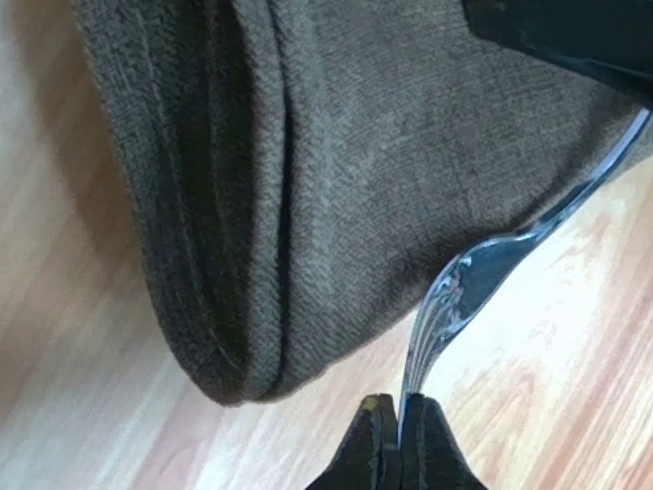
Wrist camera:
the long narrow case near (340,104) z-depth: 14.3 cm
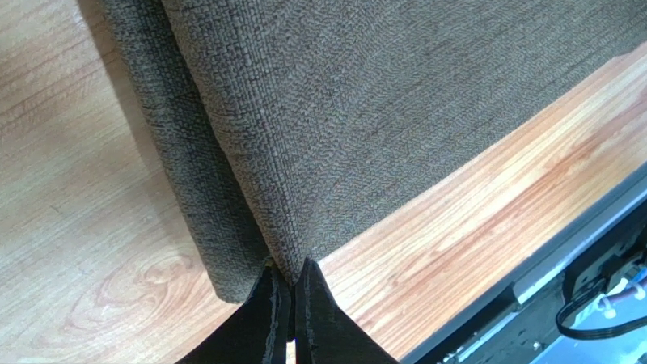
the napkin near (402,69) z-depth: 16.6 cm
